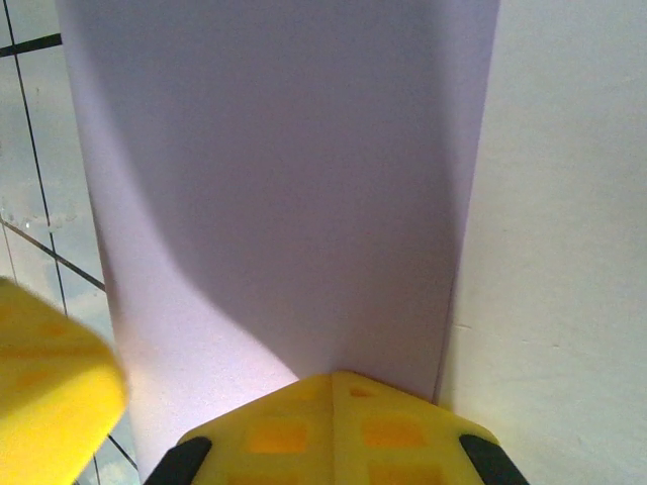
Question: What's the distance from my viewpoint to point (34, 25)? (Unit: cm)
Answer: roughly 16.0 centimeters

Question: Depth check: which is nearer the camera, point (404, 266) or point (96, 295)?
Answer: point (404, 266)

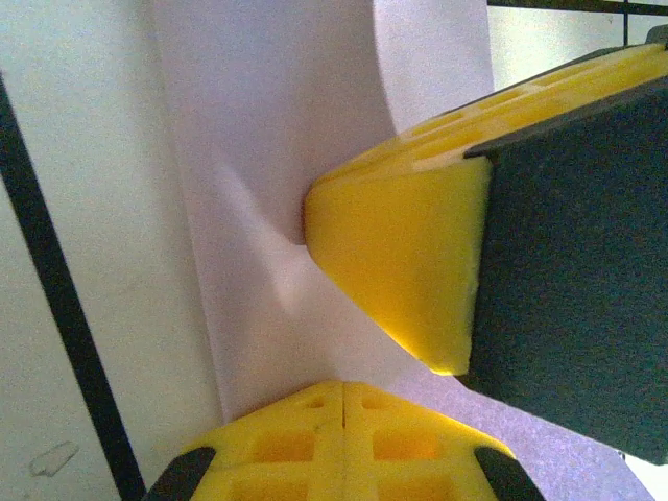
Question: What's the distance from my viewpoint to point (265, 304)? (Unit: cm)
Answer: roughly 8.2 centimeters

